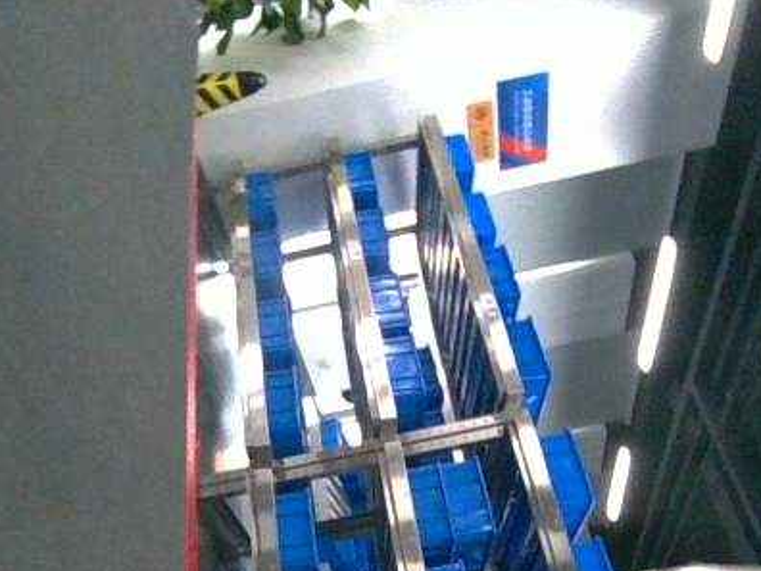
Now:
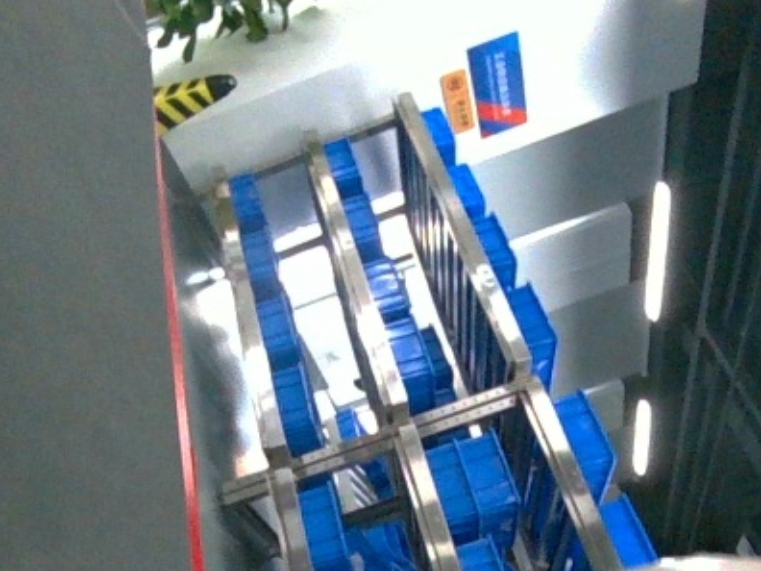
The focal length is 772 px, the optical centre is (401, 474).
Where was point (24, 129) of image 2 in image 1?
[77, 94]
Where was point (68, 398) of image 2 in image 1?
[89, 366]
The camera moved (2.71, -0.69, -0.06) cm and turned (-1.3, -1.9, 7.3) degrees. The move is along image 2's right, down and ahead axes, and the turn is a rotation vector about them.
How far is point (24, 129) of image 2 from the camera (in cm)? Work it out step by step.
Match in image 1: (77, 94)
Lens distortion: small
Without the rotation = (77, 94) rotated by (1.3, 1.9, -7.3) degrees = (57, 120)
Disparity in x = 57 - 24 = 33 px
Pixels from centre = 57 - 401 = -344 px
Depth = (focal length * move right - pixels from centre * move ahead) / disparity = (772 * 2.71 - (-344) * (-0.06)) / 33 = (2092.12 - 20.64) / 33 = 2071.48 / 33 = 62.8 cm
